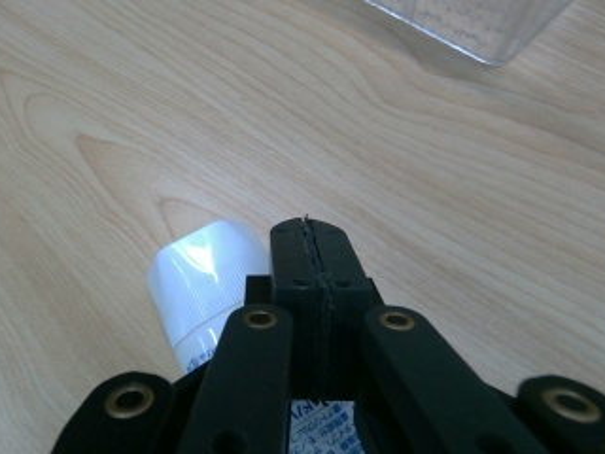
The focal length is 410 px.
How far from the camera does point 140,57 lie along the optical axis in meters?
0.198

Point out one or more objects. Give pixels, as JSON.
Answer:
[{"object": "small white plastic tube", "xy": [212, 284]}]

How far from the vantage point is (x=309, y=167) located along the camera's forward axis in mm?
166

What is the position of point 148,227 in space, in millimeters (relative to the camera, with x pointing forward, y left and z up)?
(158, 61, 0)

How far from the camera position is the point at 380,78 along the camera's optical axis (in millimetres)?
184

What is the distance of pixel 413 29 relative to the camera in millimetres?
195

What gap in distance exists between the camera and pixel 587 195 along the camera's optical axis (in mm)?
156

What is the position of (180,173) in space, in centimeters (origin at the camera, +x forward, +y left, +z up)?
(16.8, 5.1, 2.3)

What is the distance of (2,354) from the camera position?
0.138 m

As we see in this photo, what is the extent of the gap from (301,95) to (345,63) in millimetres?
26

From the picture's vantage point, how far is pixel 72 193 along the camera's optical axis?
6.54 inches

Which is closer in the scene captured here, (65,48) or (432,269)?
(432,269)

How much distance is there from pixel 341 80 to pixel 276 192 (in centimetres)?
6.3

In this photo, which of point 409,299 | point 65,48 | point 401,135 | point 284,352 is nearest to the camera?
point 284,352

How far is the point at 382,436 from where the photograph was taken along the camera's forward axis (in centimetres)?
6.5

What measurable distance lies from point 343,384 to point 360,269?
22mm

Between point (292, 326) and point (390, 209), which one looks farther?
point (390, 209)

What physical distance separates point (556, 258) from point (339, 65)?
4.61 inches
